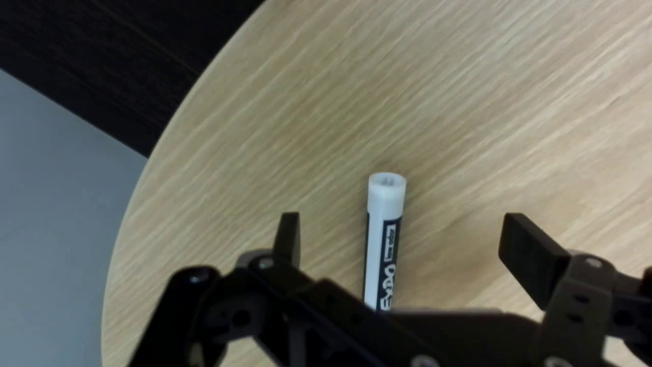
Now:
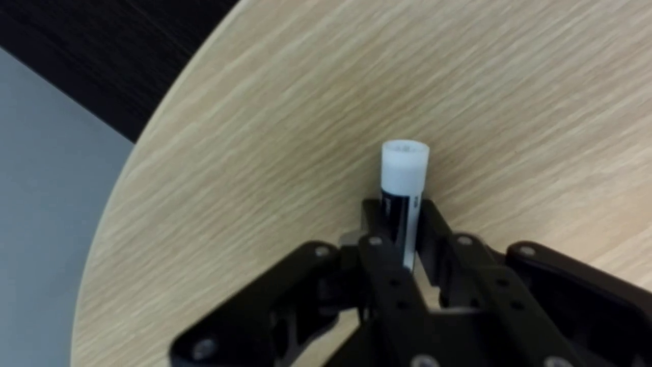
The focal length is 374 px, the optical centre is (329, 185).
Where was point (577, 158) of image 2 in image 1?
[495, 176]
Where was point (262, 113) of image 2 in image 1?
[225, 164]
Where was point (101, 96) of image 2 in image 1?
[122, 121]
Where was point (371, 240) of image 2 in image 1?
on the gripper
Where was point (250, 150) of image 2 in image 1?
[220, 192]
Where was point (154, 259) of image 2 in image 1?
[157, 283]
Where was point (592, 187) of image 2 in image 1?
[513, 199]
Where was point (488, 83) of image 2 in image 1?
[406, 124]
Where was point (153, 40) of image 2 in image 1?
[164, 65]
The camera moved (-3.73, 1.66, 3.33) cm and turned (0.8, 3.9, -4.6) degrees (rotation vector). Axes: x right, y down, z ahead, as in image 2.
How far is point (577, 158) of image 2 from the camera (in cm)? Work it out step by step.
In image 1: (495, 176)
Lens distortion: small
With the camera's turn undone = (495, 176) rotated by (-0.8, -3.9, 4.6) degrees = (465, 193)
Parallax in x = 465 - 577 = -112 px
Pixels from centre = 465 - 329 = 136 px
Depth = (focal length × move right - pixels from centre × move ahead) / parallax = (374 × (-3.73) - 136 × 3.33) / (-112) = (-1395.02 - 452.88) / (-112) = -1847.9 / (-112) = 16.5 cm
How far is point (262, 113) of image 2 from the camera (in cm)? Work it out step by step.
In image 1: (225, 164)
Lens distortion: small
With the camera's turn undone = (225, 164) rotated by (-0.8, -3.9, 4.6) degrees = (199, 159)
Parallax in x = 199 - 262 = -63 px
Pixels from centre = 199 - 329 = -130 px
Depth = (focal length × move right - pixels from centre × move ahead) / parallax = (374 × (-3.73) - (-130) × 3.33) / (-63) = (-1395.02 - (-432.9)) / (-63) = -962.12 / (-63) = 15.3 cm
